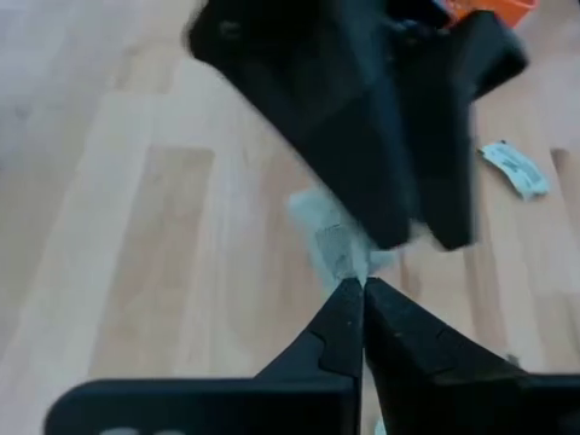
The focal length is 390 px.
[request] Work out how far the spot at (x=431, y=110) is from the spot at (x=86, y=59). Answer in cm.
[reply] 32.0 cm.
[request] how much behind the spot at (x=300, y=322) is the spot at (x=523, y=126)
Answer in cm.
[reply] 8.5 cm.
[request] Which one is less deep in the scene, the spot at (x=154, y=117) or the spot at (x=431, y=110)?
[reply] The spot at (x=431, y=110).
